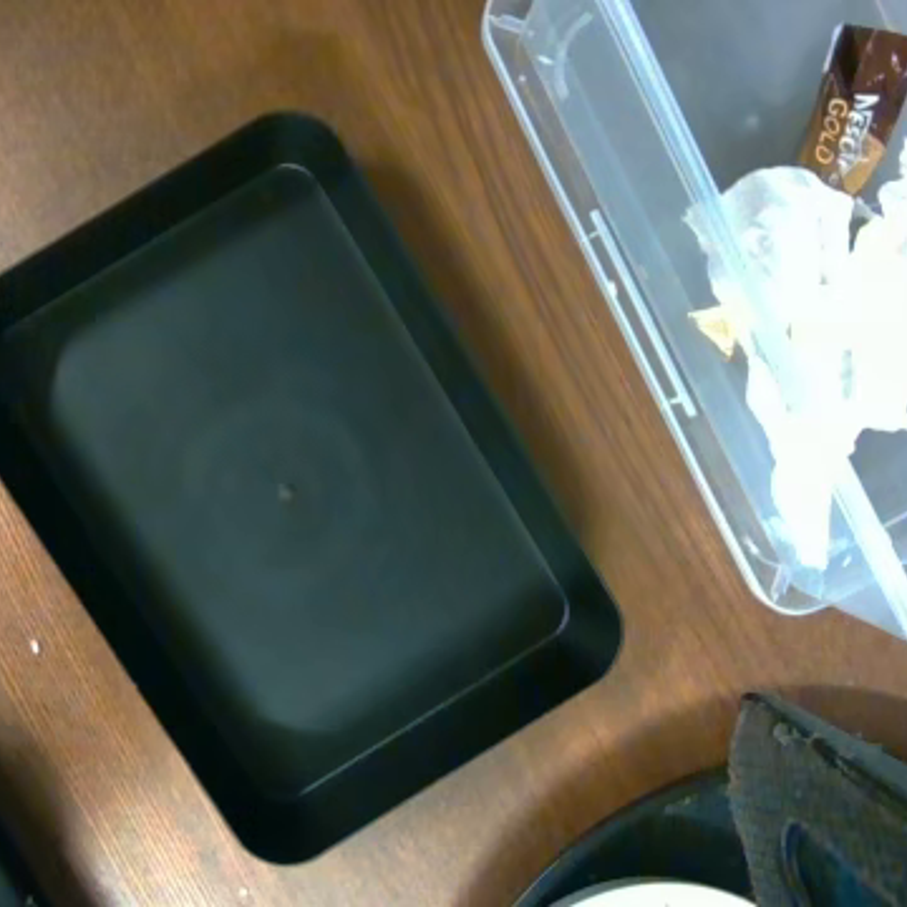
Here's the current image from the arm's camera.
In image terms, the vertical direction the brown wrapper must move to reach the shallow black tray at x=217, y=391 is down.
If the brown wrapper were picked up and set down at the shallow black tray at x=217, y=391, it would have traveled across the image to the left.
